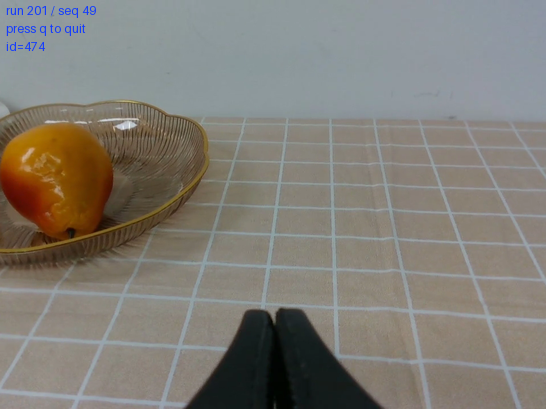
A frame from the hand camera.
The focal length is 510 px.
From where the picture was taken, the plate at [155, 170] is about 491 mm away.
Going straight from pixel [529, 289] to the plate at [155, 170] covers 329 mm.
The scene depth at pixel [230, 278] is 368 mm.
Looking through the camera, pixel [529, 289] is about 361 mm away.
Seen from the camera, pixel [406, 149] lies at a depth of 534 mm.
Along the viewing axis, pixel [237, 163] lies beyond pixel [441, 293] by 150 mm.
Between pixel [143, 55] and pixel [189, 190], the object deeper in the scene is pixel [143, 55].
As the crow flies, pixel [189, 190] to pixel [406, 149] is 243 mm.
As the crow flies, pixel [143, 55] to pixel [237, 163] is 175 mm.
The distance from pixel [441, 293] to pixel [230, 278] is 146 mm.
